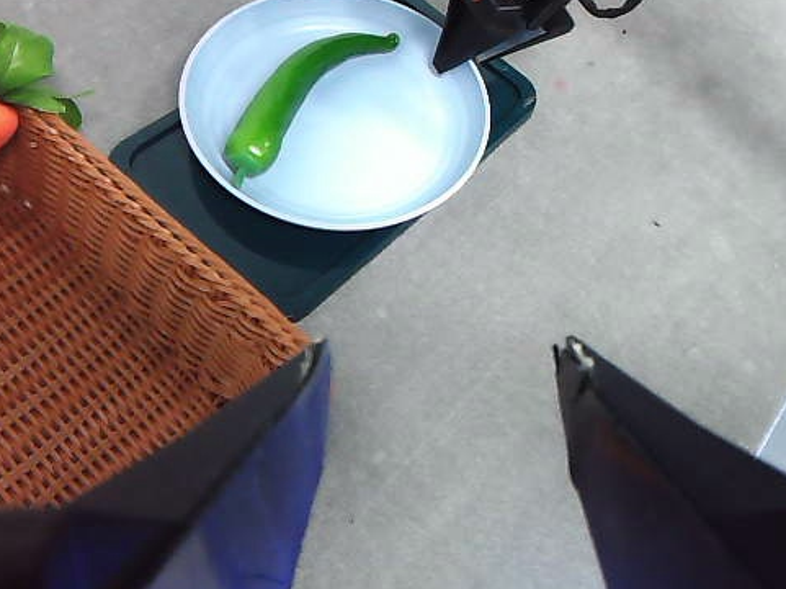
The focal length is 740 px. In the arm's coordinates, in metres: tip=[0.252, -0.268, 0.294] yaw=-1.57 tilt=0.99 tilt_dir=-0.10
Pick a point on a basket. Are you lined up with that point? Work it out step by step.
Basket: at (61, 311)
Where the gripper would land if it went straight down: below the image
Error right in the image ≈ -0.169 m
Error up in the image ≈ 0.135 m
Image right, in the arm's axes = (cos(yaw), sin(yaw)) = (cos(-1.57), sin(-1.57)) = (0.001, -1.000)
Image up, in the arm's axes = (-sin(yaw), cos(yaw)) = (1.000, 0.001)
Move = error right × image right + error up × image up = -0.169 × (0.001, -1.000) + 0.135 × (1.000, 0.001) = (0.135, 0.169) m
Goal = tip + move = (0.252, -0.268) + (0.135, 0.169) = (0.387, -0.099) m
Distance to move = √(0.135² + 0.169²) = 0.216 m
Lined up (within 0.02 m)? 0.216 ≥ 0.02, so no
